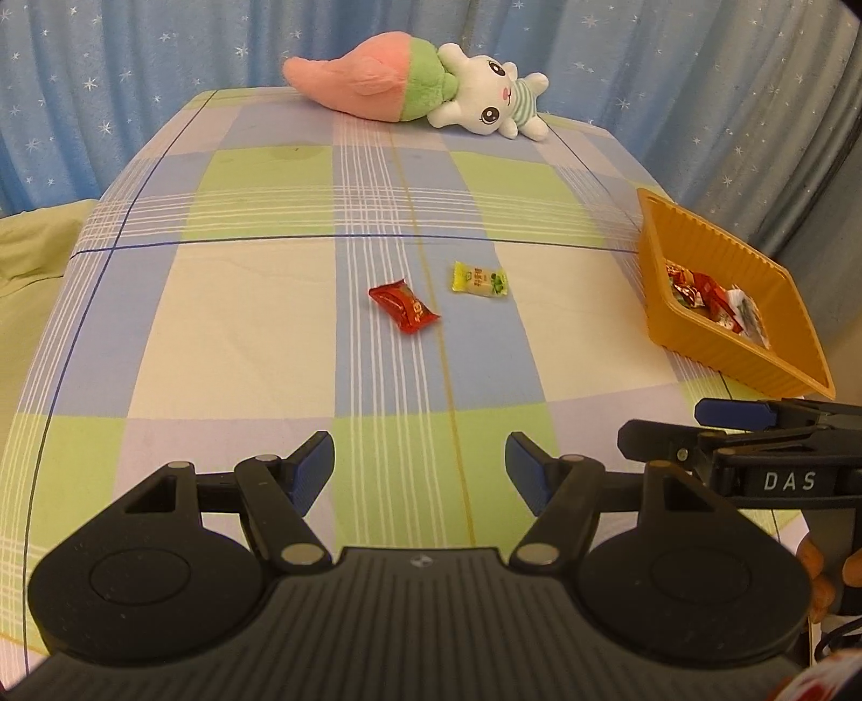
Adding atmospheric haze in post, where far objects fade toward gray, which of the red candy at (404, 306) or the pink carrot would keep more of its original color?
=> the red candy
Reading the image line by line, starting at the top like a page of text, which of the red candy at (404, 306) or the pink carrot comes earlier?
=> the pink carrot
